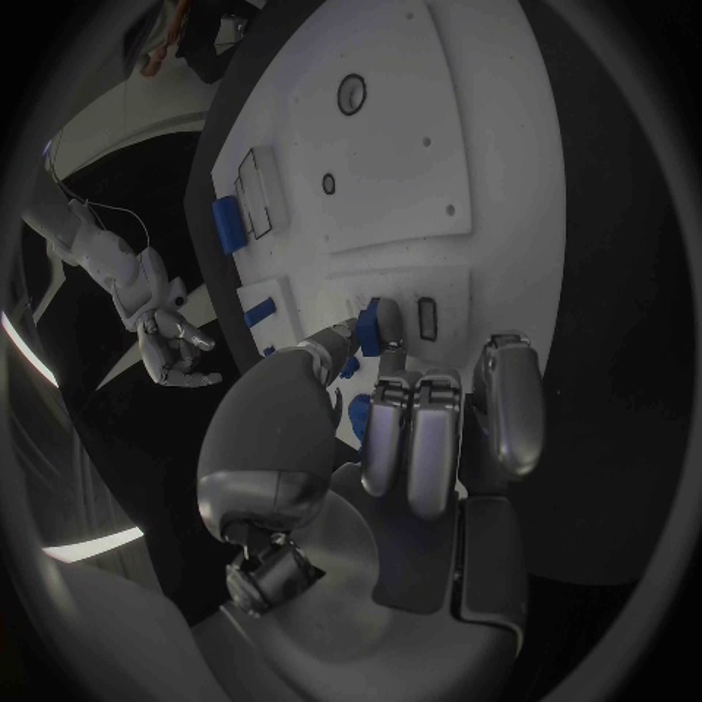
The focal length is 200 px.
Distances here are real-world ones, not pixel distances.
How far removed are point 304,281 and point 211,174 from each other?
272 mm

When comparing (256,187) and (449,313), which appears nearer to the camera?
(449,313)

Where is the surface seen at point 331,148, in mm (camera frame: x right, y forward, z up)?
(-15, 103, 107)

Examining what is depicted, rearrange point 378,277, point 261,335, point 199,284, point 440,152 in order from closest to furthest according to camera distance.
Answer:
point 440,152 < point 378,277 < point 261,335 < point 199,284

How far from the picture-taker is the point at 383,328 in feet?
0.402

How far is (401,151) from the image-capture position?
8.2cm

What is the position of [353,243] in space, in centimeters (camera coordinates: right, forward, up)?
(-0.1, 12.8, 5.9)

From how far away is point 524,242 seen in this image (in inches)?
2.75

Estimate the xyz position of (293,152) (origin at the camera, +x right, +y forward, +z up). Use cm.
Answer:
(-5.1, 12.9, 13.3)

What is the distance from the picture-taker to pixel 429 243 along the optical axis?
0.341ft

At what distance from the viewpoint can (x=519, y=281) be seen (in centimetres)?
7.9

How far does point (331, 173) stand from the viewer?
0.112 metres

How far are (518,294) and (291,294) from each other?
0.670 feet

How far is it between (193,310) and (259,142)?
49.32 inches

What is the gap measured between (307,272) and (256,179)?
3.47 inches

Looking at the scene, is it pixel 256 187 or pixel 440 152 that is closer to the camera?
pixel 440 152

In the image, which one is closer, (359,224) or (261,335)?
(359,224)

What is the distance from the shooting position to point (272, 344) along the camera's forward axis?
0.900 ft

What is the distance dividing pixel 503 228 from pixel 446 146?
42 mm

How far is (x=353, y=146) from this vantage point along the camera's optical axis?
95 mm

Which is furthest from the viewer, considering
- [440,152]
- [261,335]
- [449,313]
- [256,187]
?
[261,335]

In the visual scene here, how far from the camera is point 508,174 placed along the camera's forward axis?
0.202 ft

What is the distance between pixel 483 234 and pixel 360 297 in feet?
0.291
